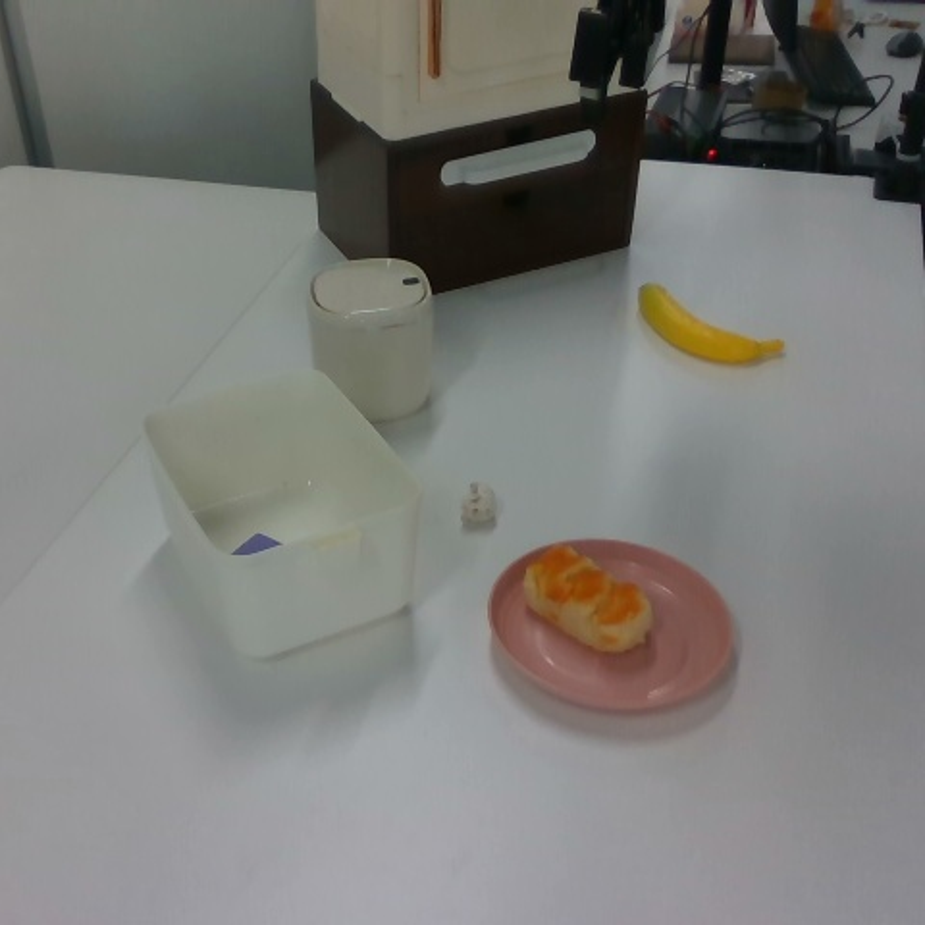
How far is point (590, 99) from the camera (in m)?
1.028
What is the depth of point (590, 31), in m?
0.980
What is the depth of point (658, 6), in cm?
106.6
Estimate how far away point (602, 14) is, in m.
0.980
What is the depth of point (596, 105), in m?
1.032
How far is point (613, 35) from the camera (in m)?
1.009
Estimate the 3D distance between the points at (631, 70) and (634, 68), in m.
0.004
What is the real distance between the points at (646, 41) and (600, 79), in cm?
10.9
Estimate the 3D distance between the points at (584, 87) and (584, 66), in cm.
1.8
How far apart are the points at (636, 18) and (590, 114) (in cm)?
8.6
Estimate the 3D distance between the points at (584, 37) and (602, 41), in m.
0.016
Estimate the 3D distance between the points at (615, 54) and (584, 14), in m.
0.050
